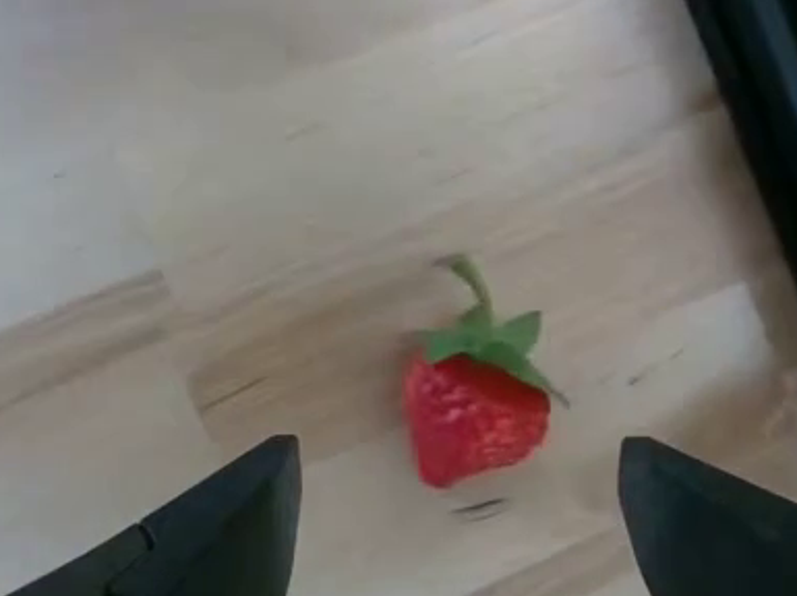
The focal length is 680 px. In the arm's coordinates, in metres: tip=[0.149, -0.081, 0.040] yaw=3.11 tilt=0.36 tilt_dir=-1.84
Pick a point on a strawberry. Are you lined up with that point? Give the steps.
Strawberry: pixel (477, 412)
Going straight down, the gripper lands at: (448, 435)
Error right in the image ~ 0.006 m
Error up in the image ~ 0.005 m
Image right, in the arm's axes = (cos(yaw), sin(yaw)) = (cos(3.11), sin(3.11)) = (-1.000, 0.032)
Image up, in the arm's axes = (-sin(yaw), cos(yaw)) = (-0.032, -1.000)
Move = error right * image right + error up * image up = 0.006 * (-1.000, 0.032) + 0.005 * (-0.032, -1.000) = (-0.006, -0.005) m
Target = tip + move = (0.149, -0.081) + (-0.006, -0.005) = (0.143, -0.086) m
Distance to move = sqrt((-0.006)**2 + (-0.005)**2) = 0.008 m
Lined up (within 0.02 m)? 0.008 < 0.02, so yes
